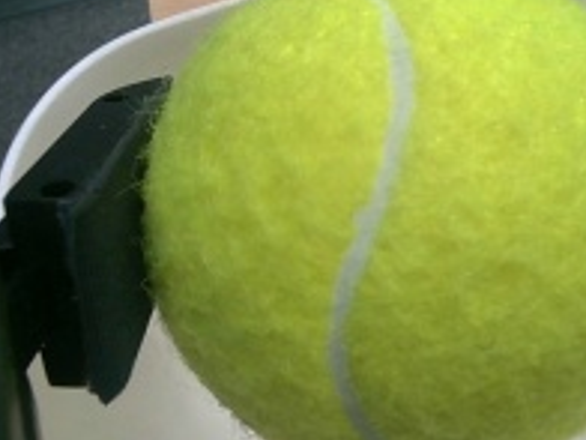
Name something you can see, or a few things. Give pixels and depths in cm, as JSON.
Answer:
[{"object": "fuzzy yellow tennis ball", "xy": [414, 211], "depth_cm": 6.6}]

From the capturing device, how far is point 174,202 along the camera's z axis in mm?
82

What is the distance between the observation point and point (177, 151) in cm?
8.2

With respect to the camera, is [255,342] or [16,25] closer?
[255,342]

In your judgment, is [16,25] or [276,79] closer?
[276,79]

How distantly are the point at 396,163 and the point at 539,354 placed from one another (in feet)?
0.086

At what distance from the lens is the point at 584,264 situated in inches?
2.69

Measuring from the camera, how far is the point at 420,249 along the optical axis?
0.219ft

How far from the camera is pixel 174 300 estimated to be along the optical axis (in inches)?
3.37

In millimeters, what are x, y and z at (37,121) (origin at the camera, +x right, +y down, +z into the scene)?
(-45, -18, 118)

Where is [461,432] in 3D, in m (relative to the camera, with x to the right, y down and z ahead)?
(0.019, 0.024, 0.074)

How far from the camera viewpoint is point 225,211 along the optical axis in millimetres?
76

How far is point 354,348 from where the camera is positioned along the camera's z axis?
7.1 cm

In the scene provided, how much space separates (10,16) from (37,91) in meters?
0.186

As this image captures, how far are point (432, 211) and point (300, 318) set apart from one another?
1.9cm

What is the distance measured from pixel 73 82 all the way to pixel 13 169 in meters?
0.019

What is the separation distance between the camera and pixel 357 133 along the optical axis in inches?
2.67
